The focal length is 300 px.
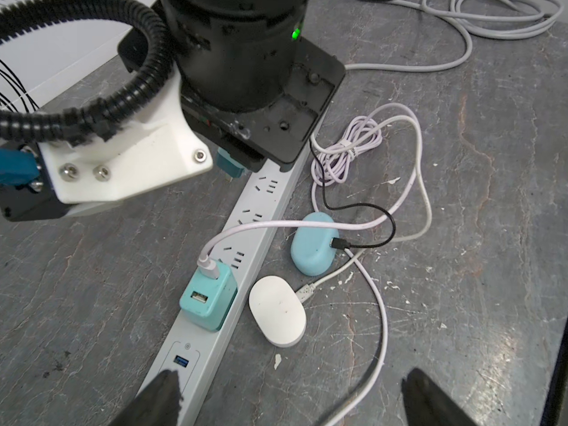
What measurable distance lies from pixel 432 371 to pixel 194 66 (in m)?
0.273

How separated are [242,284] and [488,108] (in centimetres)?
37.6

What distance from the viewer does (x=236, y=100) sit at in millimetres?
144

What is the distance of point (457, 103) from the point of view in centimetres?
39.6

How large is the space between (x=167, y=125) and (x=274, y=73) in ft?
0.183

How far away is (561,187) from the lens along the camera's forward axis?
1.053 feet

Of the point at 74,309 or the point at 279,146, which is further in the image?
the point at 74,309

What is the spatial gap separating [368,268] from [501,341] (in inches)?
4.82

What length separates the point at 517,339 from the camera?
25.5 centimetres

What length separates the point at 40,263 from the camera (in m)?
0.336

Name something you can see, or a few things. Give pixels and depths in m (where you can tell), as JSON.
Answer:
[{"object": "thin black cable", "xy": [341, 243]}, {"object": "light-teal cube charger", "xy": [208, 301], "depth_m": 0.218}, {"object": "white oval case", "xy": [277, 317], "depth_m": 0.259}, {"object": "light-blue oval headset case", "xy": [313, 243], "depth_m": 0.286}]

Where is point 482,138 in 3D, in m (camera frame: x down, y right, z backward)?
(-0.087, 0.245, -0.364)

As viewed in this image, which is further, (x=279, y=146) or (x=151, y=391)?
(x=279, y=146)

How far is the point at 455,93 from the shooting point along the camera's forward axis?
40.5 cm

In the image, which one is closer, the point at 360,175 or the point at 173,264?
the point at 173,264

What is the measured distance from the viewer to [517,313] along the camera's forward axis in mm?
265

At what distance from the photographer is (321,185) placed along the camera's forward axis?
344mm

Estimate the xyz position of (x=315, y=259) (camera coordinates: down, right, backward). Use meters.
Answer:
(0.041, 0.030, -0.282)
